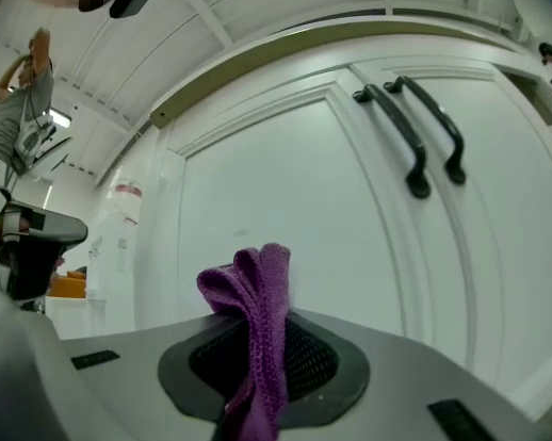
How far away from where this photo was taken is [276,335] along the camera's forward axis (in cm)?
7.7

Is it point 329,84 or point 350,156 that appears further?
point 329,84

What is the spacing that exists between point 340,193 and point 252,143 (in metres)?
0.107

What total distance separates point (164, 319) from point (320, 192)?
0.660ft

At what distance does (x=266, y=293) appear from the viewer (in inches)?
3.40

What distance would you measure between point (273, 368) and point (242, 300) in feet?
0.139

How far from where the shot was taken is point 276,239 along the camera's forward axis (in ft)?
0.404

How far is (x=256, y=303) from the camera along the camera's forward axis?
0.271ft

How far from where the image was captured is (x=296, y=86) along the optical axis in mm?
160

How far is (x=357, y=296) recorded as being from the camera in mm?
93

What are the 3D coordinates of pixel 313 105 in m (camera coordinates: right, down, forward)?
(0.041, -0.122, 0.150)

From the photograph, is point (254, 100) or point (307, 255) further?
point (254, 100)

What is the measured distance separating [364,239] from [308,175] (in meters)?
0.066

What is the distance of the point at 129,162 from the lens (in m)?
1.693

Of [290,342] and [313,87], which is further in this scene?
[313,87]

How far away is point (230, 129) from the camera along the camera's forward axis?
0.176 meters

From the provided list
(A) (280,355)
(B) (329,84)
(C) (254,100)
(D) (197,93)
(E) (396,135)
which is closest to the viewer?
(A) (280,355)

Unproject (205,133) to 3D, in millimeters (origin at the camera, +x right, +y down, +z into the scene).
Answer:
(-94, -118, 190)

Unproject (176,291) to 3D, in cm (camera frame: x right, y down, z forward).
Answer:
(-10.2, 7.3, 13.9)

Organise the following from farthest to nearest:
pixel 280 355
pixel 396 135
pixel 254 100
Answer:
pixel 254 100 → pixel 396 135 → pixel 280 355

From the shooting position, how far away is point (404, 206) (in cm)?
9.5

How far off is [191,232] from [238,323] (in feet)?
0.377

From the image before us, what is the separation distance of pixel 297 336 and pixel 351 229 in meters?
0.076
